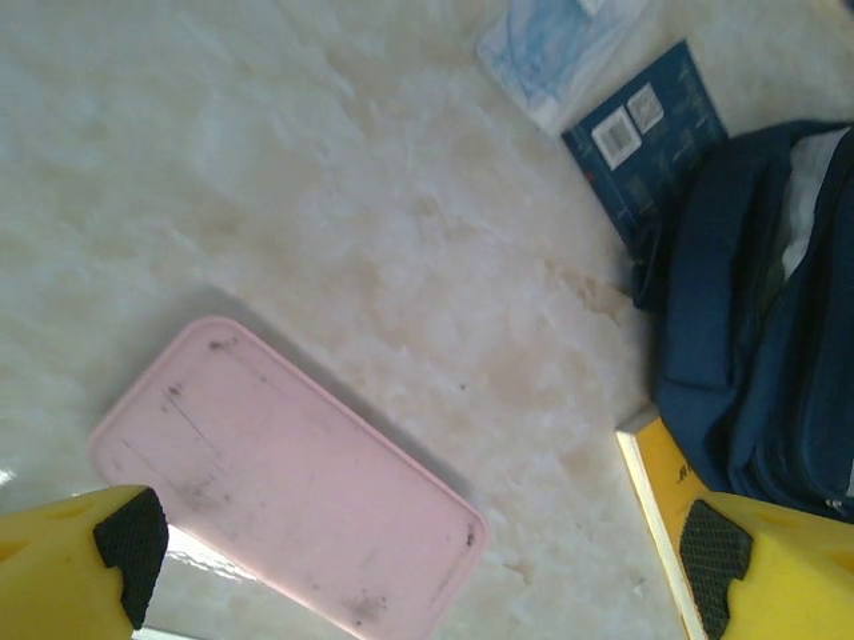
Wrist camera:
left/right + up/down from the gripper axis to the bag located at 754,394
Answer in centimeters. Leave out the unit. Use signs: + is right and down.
[20.6, 10.8]

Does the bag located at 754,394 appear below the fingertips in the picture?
no

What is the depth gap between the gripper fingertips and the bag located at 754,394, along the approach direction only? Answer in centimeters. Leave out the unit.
20.3

